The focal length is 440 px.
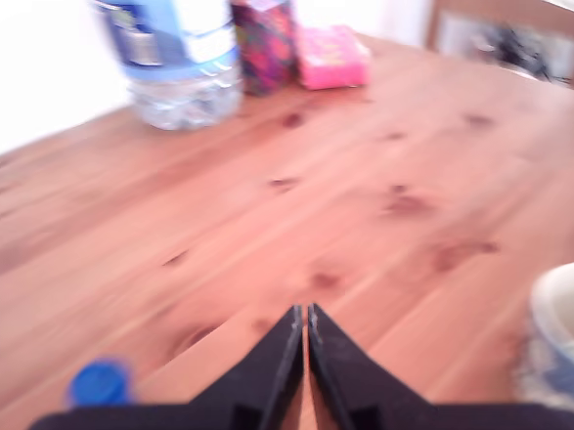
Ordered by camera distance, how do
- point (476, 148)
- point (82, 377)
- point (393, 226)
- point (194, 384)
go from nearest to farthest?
1. point (82, 377)
2. point (194, 384)
3. point (393, 226)
4. point (476, 148)

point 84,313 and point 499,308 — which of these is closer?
point 499,308

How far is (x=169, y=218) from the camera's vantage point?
44.9cm

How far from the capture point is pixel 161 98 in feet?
1.783

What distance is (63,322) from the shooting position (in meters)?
0.358

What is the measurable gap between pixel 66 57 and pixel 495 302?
1.835 feet

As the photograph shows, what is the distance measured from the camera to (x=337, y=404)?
0.077 m

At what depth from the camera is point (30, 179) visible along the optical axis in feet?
1.706

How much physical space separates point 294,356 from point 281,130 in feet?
1.595

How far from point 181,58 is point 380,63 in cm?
33.3

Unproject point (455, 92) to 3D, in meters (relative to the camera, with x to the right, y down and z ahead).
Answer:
(0.229, -0.167, 0.607)

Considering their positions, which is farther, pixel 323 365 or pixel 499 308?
pixel 499 308

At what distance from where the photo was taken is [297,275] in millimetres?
378

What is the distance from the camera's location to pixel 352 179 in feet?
1.563

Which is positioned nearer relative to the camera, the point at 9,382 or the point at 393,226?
the point at 9,382

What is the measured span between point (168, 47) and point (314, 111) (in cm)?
20.1

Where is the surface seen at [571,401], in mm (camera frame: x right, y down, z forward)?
(151, 99, 234)

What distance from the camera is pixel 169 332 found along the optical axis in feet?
1.127

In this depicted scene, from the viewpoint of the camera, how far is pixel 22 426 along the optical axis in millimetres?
294

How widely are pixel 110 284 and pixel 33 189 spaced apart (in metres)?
0.202

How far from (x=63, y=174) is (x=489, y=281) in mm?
471

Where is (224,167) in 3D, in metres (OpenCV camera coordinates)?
(-0.072, -0.055, 0.510)

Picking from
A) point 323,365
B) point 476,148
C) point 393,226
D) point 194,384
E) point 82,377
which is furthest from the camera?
point 476,148
